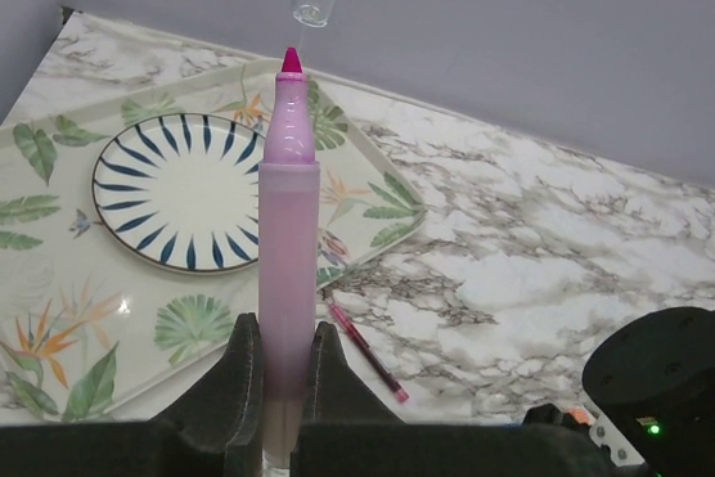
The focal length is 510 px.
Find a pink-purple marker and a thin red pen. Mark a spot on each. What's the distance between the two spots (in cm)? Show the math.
Pink-purple marker: at (288, 215), depth ≈ 11.9 cm
Thin red pen: at (364, 350), depth ≈ 47.8 cm
Offset across the image ≈ 10.1 cm
Depth offset = 47.8 − 11.9 = 35.9 cm
Total distance = √(offset across the image² + depth offset²) = √(10.1² + 35.9²) = 37.3 cm
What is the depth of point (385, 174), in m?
0.609
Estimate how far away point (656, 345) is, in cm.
20.3
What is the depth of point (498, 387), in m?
0.500
